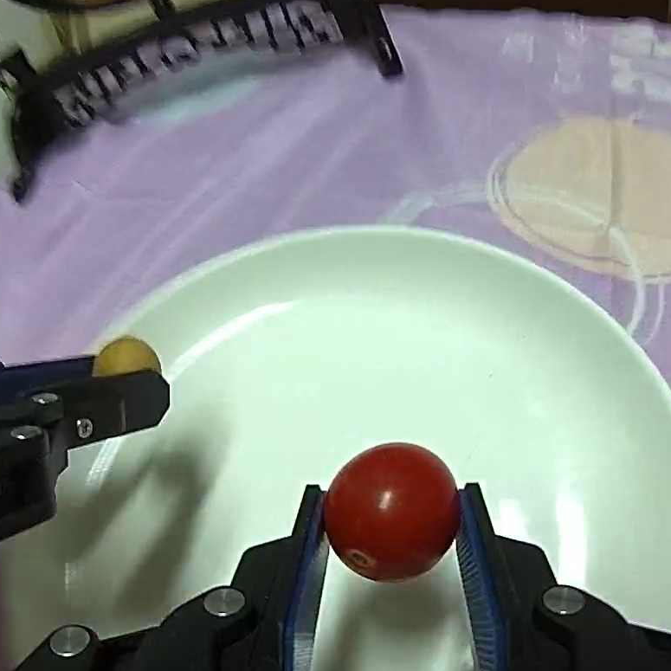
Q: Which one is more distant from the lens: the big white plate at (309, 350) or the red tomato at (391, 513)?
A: The big white plate.
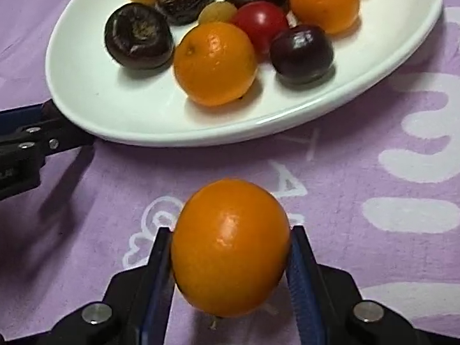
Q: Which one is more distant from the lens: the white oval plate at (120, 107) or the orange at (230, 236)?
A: The white oval plate.
